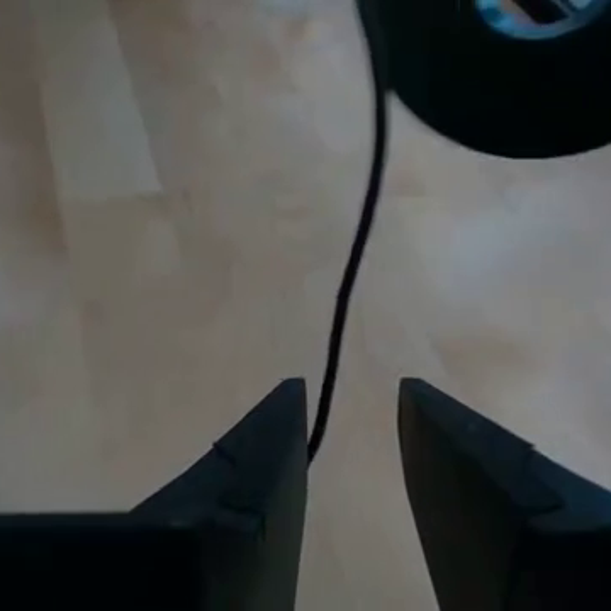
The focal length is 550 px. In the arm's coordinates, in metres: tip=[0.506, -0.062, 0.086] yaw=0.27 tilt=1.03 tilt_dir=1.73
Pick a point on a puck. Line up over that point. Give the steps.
Puck: pixel (535, 70)
Spot straight below the gripper: (290, 526)
Error right in the image ≈ 0.023 m
Error up in the image ≈ 0.041 m
Image right, in the arm's axes = (cos(yaw), sin(yaw)) = (cos(0.27), sin(0.27)) = (0.964, 0.267)
Image up, in the arm's axes = (-sin(yaw), cos(yaw)) = (-0.267, 0.964)
Move = error right · image right + error up · image up = 0.023 · (0.964, 0.267) + 0.041 · (-0.267, 0.964) = (0.011, 0.046) m
Target = tip + move = (0.506, -0.062) + (0.011, 0.046) = (0.517, -0.016) m
Distance to move = √(0.011² + 0.046²) = 0.047 m
Already lined up (within 0.02 m)? 0.047 ≥ 0.02, so no
